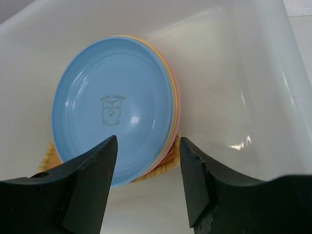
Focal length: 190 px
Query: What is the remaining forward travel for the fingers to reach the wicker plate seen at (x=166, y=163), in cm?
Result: Approx. 2.7cm.
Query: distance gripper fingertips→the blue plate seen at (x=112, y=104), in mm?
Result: I estimate 145mm.
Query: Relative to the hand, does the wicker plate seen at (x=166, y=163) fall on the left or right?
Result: Going by the photo, right.
